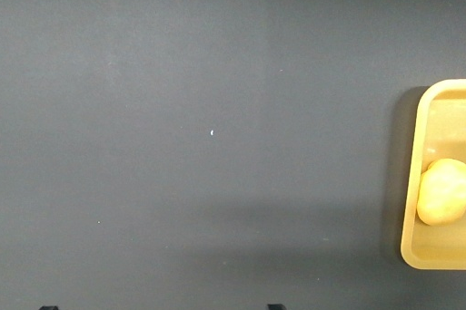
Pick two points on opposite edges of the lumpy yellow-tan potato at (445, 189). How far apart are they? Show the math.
True size ≈ 8.8 cm
Endpoints: (445, 159), (445, 223)
Size in the image = 223 − 159 = 64 px
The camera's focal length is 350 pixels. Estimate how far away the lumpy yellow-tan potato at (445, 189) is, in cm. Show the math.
Distance = focal length × true size / size in the image = 350 × 8.8 / 64 = 48.1 cm
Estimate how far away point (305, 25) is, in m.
0.470
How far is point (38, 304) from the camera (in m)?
0.580
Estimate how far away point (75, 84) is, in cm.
50.1
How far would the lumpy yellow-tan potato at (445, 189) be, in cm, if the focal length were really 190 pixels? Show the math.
Distance = focal length × true size / size in the image = 190 × 8.8 / 64 = 26.1 cm
